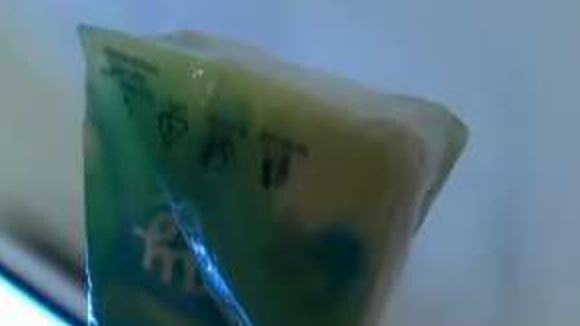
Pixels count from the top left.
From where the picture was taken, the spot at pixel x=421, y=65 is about 16.2cm away.
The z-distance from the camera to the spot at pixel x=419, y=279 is 20.2cm.
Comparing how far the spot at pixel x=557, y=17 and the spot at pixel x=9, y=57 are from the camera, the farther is the spot at pixel x=9, y=57.
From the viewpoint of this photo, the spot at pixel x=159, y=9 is 17.7cm away.
